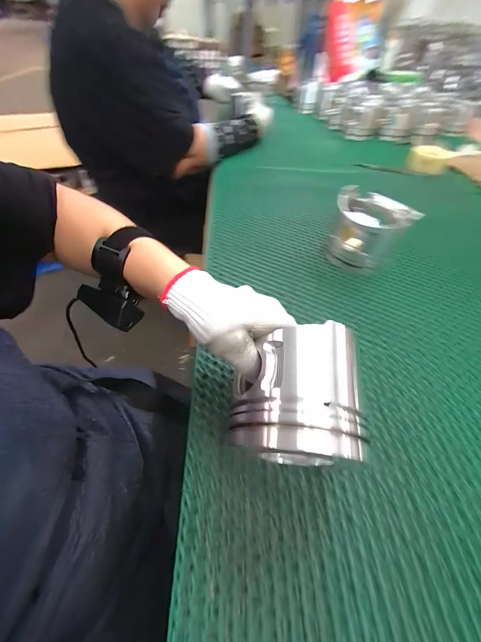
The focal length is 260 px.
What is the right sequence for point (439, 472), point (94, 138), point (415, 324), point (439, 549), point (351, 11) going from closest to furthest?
point (439, 549)
point (439, 472)
point (415, 324)
point (94, 138)
point (351, 11)

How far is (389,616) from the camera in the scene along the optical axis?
195 millimetres

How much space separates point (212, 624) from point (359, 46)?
73.34 inches

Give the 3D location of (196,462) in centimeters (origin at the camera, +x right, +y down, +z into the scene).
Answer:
(-4.3, 13.8, 25.8)

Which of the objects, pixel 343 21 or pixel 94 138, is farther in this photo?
pixel 343 21

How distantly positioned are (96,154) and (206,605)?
0.911 metres

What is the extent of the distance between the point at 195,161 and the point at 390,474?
0.779 metres

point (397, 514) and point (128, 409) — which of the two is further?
point (128, 409)

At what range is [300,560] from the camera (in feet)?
0.701

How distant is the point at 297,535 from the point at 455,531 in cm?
13.7

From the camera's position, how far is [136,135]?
657mm

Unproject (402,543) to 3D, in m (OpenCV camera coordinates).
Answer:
(0.136, 0.186, 0.222)

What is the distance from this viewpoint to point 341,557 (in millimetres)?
216

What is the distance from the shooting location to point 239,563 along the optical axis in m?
0.212

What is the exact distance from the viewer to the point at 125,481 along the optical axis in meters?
0.320

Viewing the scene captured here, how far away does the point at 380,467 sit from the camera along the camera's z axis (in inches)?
10.16

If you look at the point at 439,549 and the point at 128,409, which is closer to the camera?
the point at 439,549

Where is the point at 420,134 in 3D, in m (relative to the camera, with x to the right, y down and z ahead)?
(0.606, -0.628, 0.893)

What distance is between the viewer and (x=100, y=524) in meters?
0.276

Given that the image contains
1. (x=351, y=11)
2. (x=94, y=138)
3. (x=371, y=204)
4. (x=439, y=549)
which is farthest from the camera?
(x=351, y=11)

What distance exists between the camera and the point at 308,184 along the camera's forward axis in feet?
2.117

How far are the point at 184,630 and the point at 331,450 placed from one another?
0.169m

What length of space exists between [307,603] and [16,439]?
24.1 centimetres
